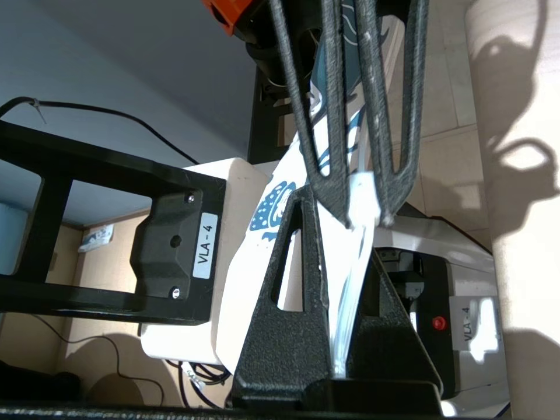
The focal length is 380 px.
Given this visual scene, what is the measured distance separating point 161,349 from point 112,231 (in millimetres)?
1724

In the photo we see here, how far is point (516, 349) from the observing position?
251mm

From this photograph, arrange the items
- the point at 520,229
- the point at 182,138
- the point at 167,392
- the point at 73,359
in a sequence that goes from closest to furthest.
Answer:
the point at 520,229
the point at 182,138
the point at 167,392
the point at 73,359

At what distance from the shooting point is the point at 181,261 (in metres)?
0.223

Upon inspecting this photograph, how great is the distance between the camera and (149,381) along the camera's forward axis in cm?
135.3

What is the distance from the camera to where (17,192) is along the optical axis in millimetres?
1505

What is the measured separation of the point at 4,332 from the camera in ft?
4.882

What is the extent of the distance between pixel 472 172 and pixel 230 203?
87.3cm

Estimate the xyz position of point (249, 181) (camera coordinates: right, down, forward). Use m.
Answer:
(-0.022, -0.021, 0.269)

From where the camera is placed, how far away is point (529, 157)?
0.277 meters

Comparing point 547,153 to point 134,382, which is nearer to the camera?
point 547,153

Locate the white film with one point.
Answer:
(345, 291)

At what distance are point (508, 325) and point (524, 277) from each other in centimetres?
3.5

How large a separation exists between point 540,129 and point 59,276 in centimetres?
197.2

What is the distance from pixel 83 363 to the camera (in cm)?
160.5

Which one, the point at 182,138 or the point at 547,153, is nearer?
the point at 547,153

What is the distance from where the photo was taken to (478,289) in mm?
703

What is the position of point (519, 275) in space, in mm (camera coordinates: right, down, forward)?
(168, 46, 260)
